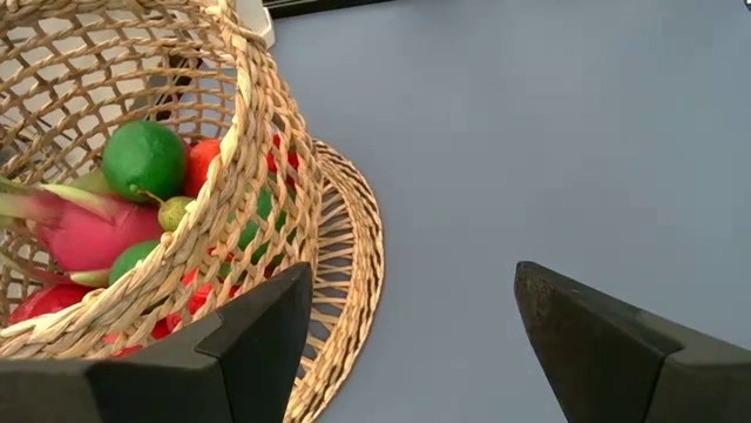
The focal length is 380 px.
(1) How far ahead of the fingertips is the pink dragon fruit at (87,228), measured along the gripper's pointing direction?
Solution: 18.2 cm
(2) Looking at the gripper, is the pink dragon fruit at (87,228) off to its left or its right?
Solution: left
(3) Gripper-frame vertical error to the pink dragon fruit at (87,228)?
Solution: 5.7 cm down
